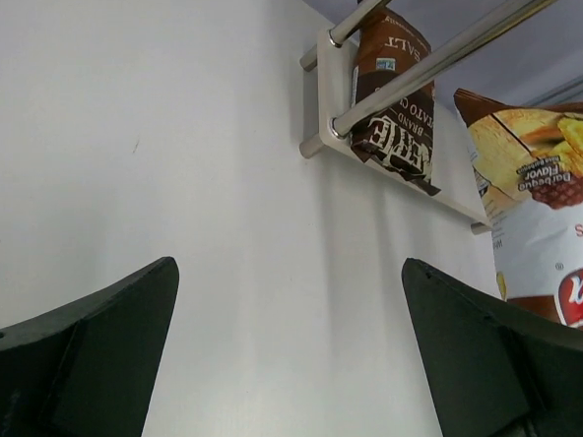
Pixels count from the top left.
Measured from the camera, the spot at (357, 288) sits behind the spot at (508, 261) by 0.175 m.
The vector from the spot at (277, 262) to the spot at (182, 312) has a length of 0.126 m.
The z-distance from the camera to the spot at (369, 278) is 0.533 m.
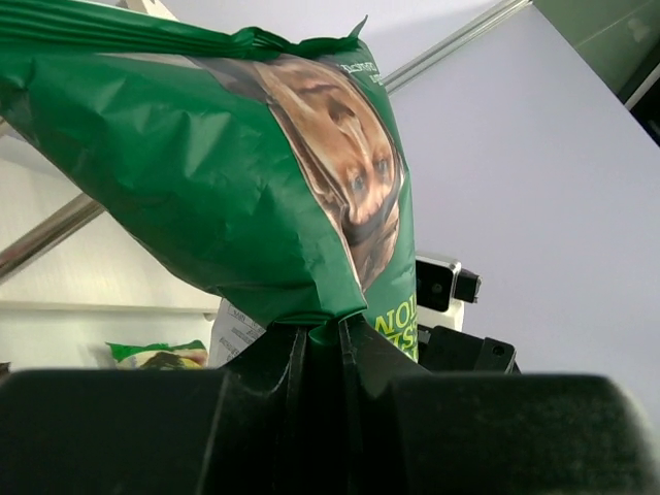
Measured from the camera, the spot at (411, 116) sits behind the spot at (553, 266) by 0.136 m.
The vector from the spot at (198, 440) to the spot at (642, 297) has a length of 0.932 m.
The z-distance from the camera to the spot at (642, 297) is 0.748 m.
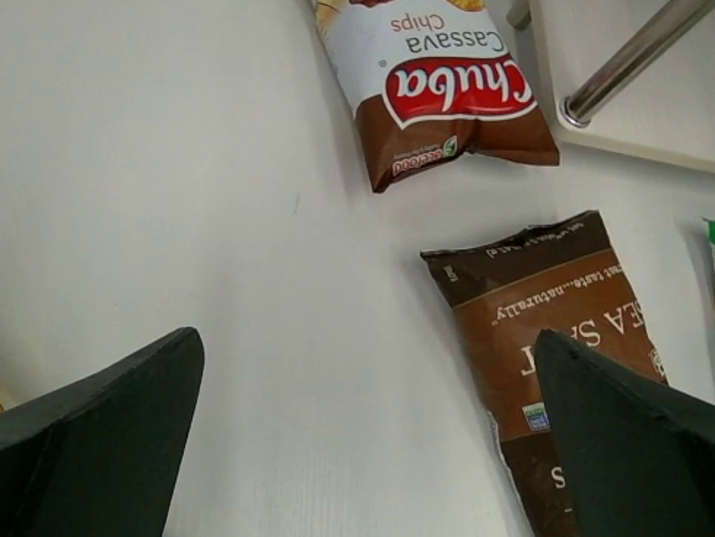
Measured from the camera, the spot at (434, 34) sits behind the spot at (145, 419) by 0.317 m.
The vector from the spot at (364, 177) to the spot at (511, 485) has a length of 0.257 m.
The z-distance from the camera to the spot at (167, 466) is 0.124 m.
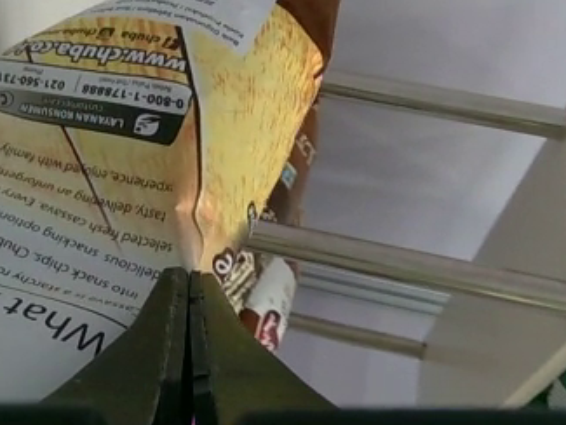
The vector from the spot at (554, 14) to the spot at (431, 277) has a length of 0.342 m.
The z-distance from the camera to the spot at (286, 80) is 0.198 m.
